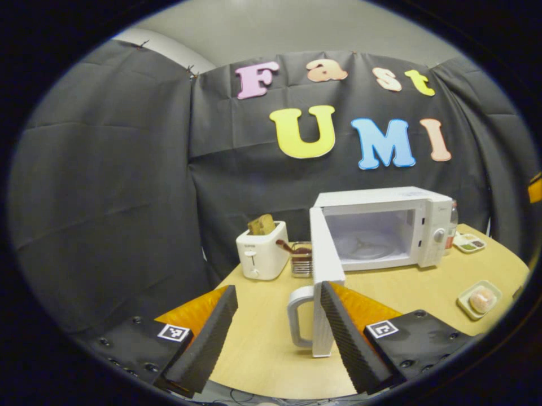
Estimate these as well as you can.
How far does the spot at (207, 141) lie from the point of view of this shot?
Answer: 93.2 centimetres.
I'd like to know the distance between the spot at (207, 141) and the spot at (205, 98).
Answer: 38.6 centimetres.
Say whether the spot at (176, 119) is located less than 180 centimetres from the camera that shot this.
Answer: Yep.
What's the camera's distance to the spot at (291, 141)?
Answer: 86.9 centimetres.
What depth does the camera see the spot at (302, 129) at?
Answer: 86.2 centimetres.
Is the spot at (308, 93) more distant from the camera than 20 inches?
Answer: Yep.
